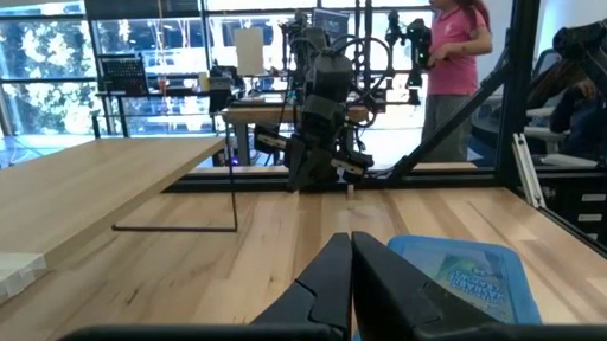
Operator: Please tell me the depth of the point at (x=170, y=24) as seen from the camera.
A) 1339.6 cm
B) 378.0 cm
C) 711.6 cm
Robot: B) 378.0 cm
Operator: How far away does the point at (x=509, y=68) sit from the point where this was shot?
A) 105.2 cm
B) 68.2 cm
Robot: B) 68.2 cm
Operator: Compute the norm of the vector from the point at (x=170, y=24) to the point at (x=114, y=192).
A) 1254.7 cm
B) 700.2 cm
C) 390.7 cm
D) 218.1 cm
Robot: C) 390.7 cm
